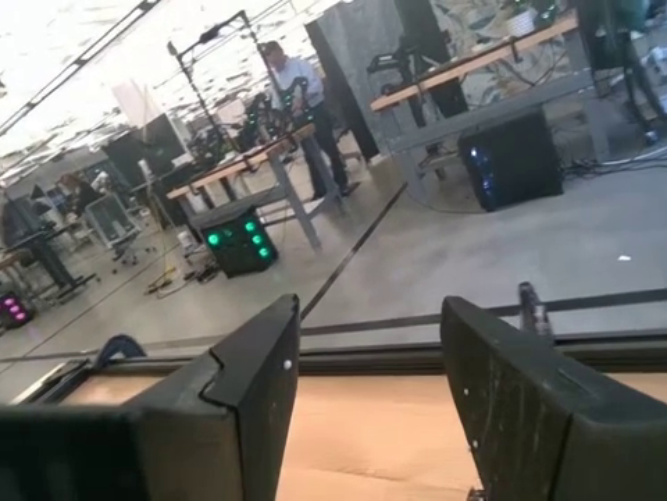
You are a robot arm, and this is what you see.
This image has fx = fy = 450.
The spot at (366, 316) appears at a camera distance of 2.3 meters.
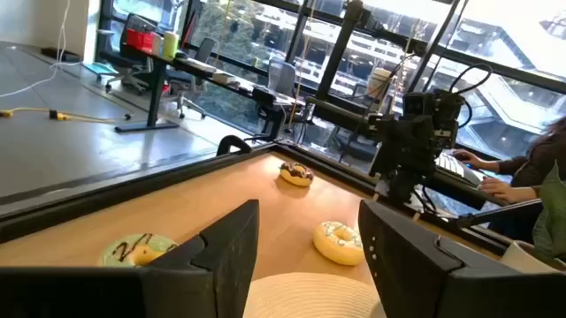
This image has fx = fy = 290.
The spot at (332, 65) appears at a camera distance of 1.1 meters.
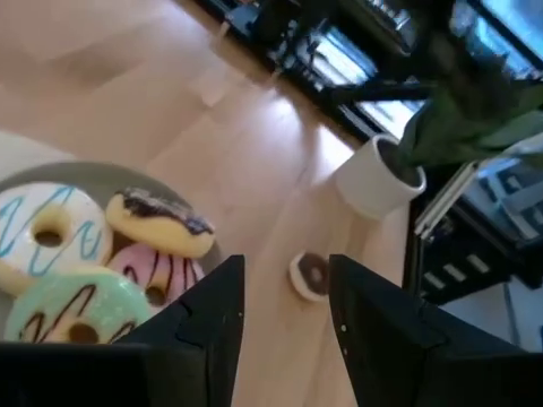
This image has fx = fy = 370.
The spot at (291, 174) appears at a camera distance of 0.5 meters.
